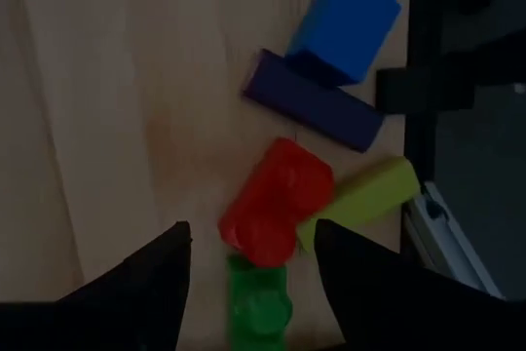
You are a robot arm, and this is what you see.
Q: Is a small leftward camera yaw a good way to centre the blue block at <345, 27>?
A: no
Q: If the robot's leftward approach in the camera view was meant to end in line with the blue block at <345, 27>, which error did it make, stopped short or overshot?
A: overshot
